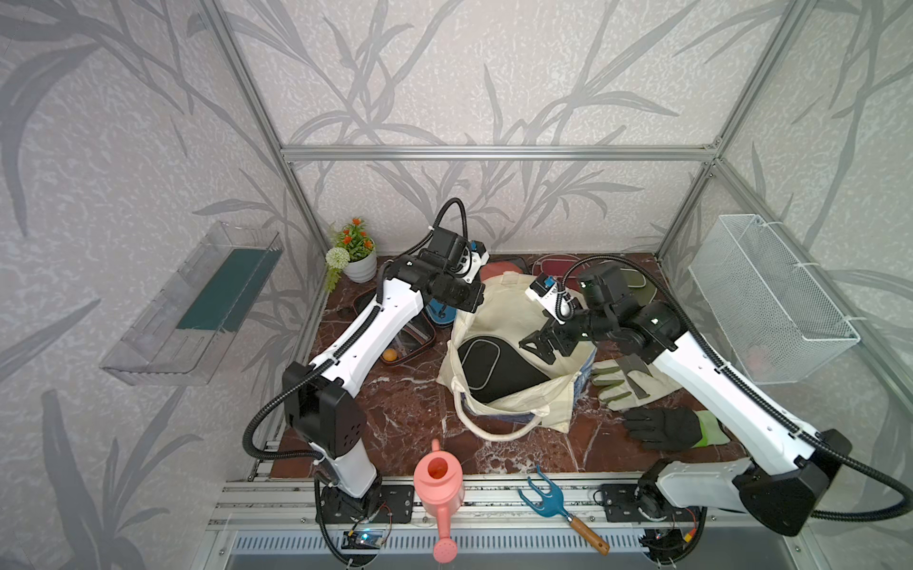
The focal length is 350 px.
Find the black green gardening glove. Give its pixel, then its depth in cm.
(659, 429), 83.9 cm
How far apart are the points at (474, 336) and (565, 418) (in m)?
0.327
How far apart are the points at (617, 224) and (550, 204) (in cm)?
25.5
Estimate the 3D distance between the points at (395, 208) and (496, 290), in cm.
49.4
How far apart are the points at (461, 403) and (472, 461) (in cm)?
19.0
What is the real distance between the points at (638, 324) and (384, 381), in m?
0.687
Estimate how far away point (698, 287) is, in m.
0.892
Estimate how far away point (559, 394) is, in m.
0.656
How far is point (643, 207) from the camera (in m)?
1.138
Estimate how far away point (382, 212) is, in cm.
113.8
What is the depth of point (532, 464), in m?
0.808
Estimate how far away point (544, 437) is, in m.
0.845
